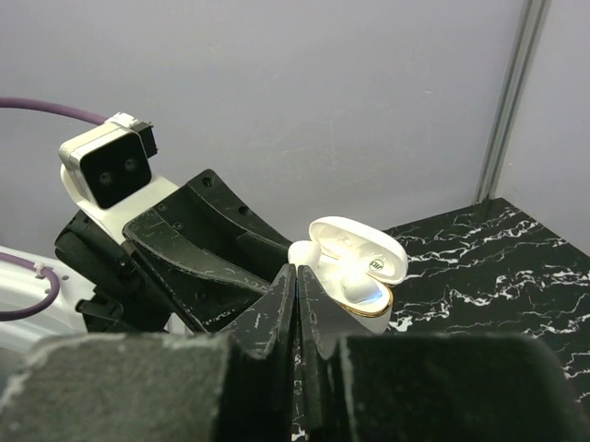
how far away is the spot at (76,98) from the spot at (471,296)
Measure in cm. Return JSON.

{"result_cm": 71.5}

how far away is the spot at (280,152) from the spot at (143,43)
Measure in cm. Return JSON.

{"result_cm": 27.7}

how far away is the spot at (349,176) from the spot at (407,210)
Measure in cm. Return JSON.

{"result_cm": 19.3}

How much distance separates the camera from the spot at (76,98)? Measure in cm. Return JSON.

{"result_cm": 52.5}

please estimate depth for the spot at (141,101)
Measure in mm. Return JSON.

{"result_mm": 554}

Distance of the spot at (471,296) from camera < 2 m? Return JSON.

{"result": true}

